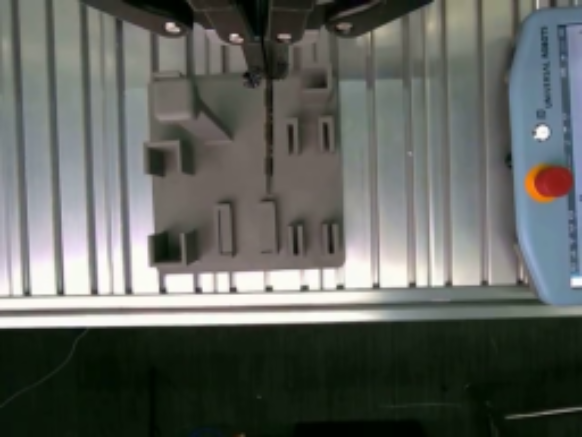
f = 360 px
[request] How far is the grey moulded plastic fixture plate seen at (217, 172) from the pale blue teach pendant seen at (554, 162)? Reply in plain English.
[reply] Somewhere around 0.34 m.
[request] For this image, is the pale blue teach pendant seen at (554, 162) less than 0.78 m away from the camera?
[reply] Yes.
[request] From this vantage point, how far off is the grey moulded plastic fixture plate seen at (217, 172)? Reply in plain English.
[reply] It's roughly 0.39 m from the lens.
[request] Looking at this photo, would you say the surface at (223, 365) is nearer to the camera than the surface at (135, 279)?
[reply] No.
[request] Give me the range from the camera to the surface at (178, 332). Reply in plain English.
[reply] The surface at (178, 332) sits about 1.23 m away.
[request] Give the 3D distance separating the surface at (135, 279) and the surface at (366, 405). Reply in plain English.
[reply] Just about 1.07 m.
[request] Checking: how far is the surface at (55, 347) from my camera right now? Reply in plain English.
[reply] Maybe 1.26 m.
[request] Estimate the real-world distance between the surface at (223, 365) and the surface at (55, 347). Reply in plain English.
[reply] roughly 0.60 m
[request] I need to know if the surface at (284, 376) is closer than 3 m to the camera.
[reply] Yes.
